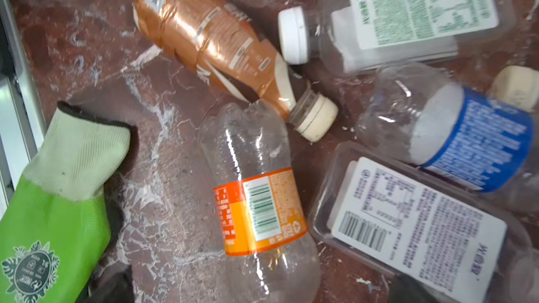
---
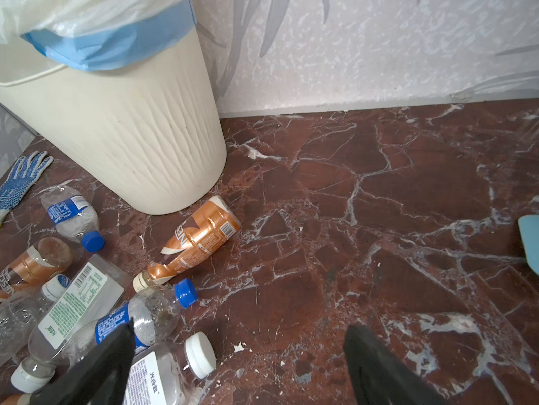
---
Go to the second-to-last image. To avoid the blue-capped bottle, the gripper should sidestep left.
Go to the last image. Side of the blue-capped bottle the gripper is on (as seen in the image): right
